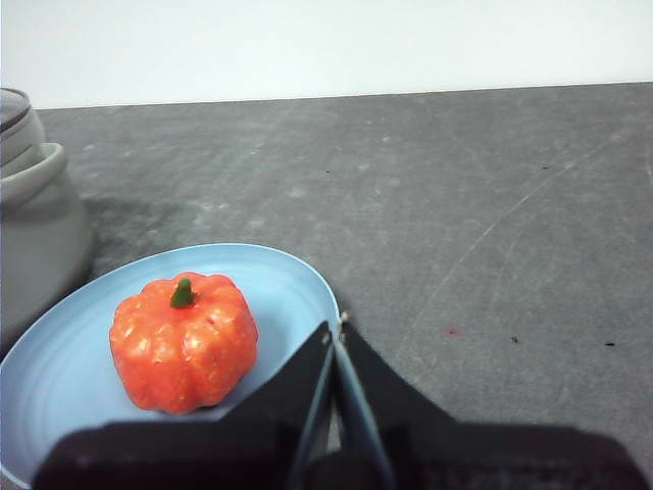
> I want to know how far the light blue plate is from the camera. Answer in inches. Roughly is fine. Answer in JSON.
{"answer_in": 11}
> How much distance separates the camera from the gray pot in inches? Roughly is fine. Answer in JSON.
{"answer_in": 12}
